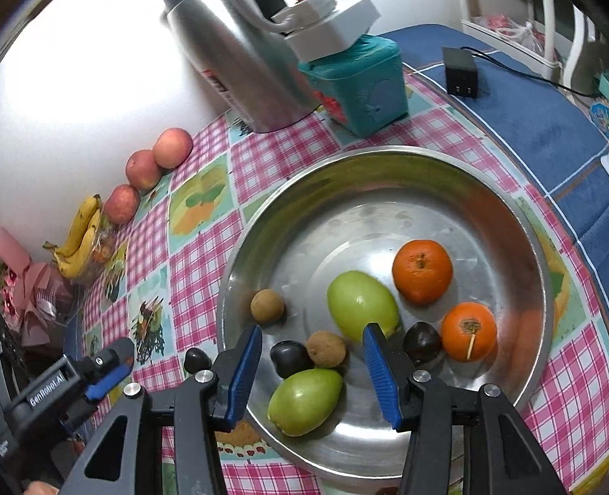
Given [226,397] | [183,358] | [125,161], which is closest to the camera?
[226,397]

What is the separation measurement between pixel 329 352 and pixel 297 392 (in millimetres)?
32

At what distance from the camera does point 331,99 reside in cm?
19.7

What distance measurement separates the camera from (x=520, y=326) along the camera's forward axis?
0.10m

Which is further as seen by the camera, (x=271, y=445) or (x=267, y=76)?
(x=267, y=76)

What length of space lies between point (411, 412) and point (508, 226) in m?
0.13

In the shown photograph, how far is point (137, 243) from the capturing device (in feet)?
1.12

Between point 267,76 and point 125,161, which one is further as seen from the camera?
point 125,161

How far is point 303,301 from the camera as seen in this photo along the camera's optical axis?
189 mm

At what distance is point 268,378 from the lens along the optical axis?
0.541ft

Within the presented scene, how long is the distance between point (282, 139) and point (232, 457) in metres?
0.34

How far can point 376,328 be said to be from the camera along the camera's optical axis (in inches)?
4.16

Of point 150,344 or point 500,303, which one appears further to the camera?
point 150,344

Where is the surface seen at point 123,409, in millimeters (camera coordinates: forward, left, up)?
(50, 58, -49)

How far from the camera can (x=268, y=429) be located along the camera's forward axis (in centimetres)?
12.9

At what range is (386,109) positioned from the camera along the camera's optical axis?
199 mm

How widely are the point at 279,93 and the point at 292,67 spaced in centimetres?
3.5

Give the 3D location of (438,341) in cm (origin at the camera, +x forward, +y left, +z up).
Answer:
(12.1, -7.7, -5.3)

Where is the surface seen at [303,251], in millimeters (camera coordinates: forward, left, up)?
(203, 1, -4)

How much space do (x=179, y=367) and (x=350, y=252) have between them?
0.692 feet

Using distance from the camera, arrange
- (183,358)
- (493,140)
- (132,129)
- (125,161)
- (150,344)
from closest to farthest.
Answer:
(493,140) < (183,358) < (150,344) < (132,129) < (125,161)

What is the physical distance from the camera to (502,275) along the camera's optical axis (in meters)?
0.12

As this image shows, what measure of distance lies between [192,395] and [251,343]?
0.130 ft
